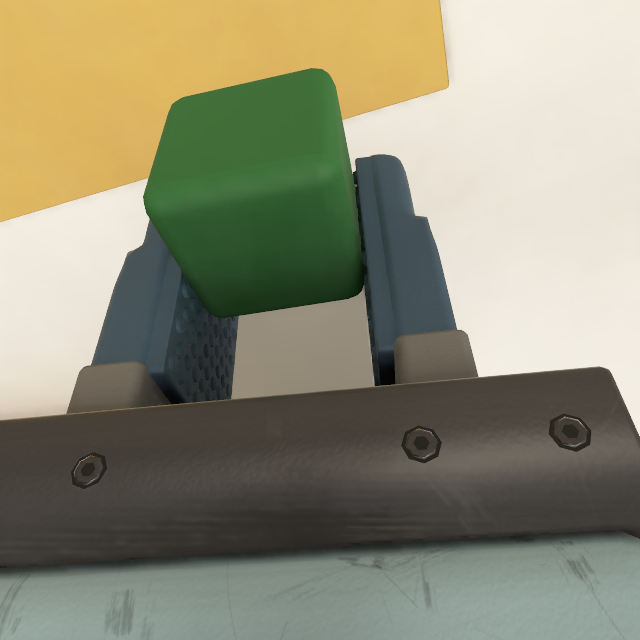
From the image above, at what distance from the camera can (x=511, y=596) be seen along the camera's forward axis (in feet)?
0.168

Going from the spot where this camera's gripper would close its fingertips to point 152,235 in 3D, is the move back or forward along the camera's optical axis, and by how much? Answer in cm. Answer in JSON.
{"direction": "back", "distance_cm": 2.4}

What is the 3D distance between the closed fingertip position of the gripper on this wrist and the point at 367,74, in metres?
0.156

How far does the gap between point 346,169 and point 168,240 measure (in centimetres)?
3.4

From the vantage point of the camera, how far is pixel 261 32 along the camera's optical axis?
0.231 m

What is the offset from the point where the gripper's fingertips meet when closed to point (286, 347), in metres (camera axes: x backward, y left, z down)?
(-0.190, 0.014, 0.040)

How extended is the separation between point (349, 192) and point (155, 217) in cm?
3.3

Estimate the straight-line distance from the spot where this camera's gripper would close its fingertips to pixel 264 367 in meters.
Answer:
0.192

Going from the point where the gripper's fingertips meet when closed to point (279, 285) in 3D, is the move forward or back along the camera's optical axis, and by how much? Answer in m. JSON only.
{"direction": "back", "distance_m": 0.032}

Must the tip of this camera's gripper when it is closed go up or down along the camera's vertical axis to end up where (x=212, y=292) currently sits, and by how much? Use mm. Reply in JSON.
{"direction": "down", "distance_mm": 18}

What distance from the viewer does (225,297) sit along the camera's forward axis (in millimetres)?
99

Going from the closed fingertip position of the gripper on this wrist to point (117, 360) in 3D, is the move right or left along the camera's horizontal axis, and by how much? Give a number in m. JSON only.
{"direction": "left", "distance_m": 0.027}

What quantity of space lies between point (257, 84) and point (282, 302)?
4.2 cm

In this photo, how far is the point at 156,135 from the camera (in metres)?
0.271

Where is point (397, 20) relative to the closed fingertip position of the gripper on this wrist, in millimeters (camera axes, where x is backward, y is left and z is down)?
(-100, -42, -112)

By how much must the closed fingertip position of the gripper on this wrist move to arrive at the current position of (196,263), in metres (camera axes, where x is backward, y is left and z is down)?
(0.037, 0.015, 0.013)

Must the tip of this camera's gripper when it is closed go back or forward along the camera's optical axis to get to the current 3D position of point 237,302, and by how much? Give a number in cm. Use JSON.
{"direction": "back", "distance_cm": 2.8}

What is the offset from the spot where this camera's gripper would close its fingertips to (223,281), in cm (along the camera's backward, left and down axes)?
(3.3, 1.1, 1.6)

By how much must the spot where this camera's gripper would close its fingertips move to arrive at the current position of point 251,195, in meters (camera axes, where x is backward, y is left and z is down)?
(0.049, 0.004, 0.003)

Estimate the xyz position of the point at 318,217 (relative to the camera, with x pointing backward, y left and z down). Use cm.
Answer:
(-8.4, 0.0, -1.7)
